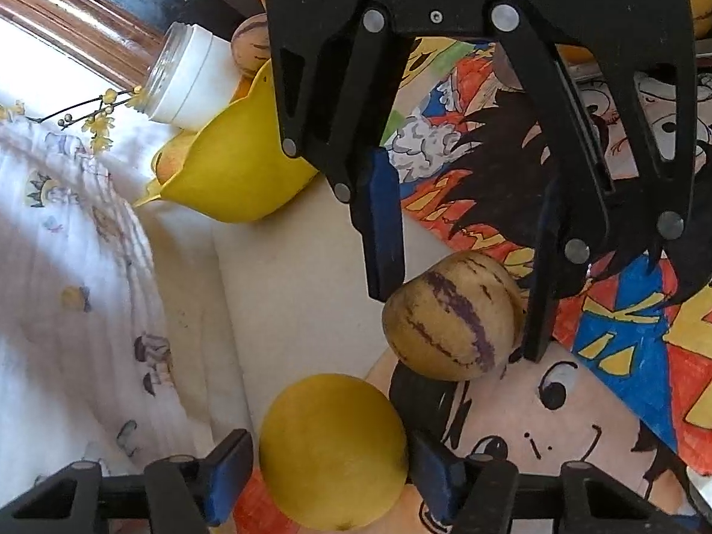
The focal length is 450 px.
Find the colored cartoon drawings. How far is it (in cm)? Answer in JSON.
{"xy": [626, 335], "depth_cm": 12.3}
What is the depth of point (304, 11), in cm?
11.8
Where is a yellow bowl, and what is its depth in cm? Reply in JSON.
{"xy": [235, 172], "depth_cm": 29.8}
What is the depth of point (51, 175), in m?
0.24
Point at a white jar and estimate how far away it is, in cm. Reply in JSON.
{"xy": [187, 79], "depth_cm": 26.9}
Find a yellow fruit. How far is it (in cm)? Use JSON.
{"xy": [334, 452], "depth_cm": 13.9}
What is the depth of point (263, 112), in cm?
26.8
